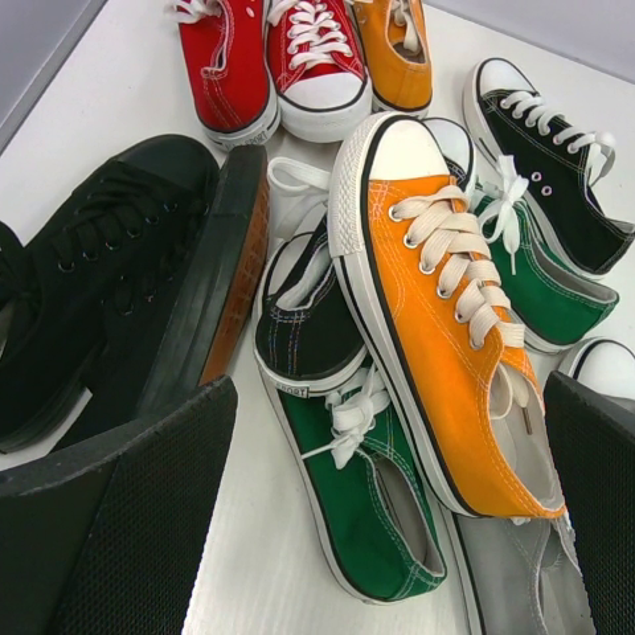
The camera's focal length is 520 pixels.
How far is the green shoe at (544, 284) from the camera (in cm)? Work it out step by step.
Actual size: about 13.9 cm
Edge pixels: (474, 194), (584, 334)
Size in the image = sqrt((584 - 474)^2 + (334 - 194)^2) = 178 px
Distance from the camera = focal length * actual size / size in the image = 520 * 13.9 / 178 = 40.6 cm
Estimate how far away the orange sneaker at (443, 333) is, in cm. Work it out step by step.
Actual size: about 23.1 cm
Edge pixels: (355, 131), (524, 516)
Size in the image = sqrt((524 - 355)^2 + (516 - 131)^2) = 420 px
Distance from the camera = focal length * actual size / size in the image = 520 * 23.1 / 420 = 28.6 cm
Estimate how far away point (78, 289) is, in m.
0.298
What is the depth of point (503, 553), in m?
0.321
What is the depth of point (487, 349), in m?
0.271
